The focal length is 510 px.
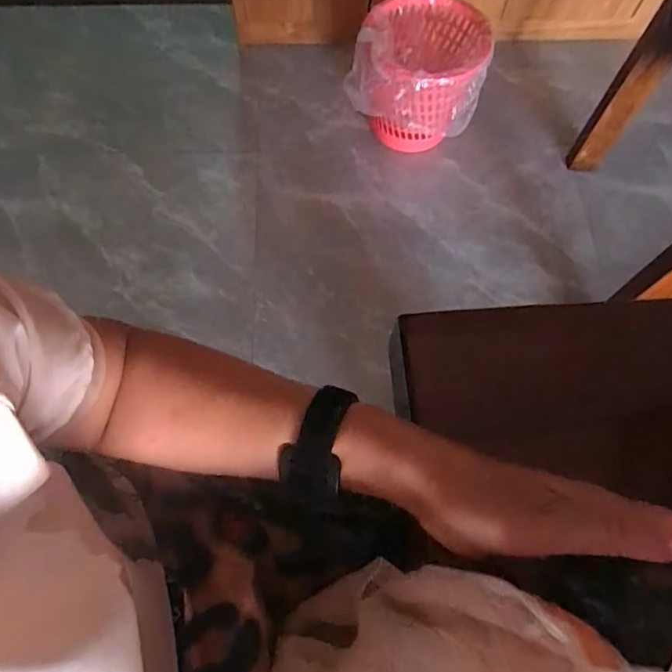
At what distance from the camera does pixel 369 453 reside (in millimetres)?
266

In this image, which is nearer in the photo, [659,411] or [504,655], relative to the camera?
[504,655]

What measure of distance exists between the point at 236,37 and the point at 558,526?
5.159 ft

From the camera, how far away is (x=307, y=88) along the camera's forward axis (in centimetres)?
128.7

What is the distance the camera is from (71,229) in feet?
3.778

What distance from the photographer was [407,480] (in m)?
0.257

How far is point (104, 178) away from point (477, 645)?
1.290m

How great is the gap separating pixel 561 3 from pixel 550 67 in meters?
0.184

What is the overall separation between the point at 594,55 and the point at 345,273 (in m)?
1.106

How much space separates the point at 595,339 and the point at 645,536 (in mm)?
170

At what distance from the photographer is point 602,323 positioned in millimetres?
351

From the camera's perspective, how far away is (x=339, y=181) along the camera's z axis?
1.228 m

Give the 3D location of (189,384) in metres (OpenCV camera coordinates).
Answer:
(-0.088, 0.029, 0.301)

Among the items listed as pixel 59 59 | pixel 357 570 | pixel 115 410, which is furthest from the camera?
pixel 59 59

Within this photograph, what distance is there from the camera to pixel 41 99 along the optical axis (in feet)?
4.279

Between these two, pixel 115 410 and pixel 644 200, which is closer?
pixel 115 410

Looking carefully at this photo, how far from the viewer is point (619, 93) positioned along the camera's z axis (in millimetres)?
1113

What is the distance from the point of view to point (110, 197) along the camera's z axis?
1.194 m

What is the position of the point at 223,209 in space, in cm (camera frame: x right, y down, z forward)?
(-27.0, -30.4, 120.2)

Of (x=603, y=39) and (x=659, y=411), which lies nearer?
(x=659, y=411)

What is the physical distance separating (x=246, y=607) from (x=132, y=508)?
12.3 centimetres

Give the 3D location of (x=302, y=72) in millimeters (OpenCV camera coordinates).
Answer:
(-88, -691, 1315)

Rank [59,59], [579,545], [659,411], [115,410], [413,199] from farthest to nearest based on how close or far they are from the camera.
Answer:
1. [59,59]
2. [413,199]
3. [659,411]
4. [115,410]
5. [579,545]
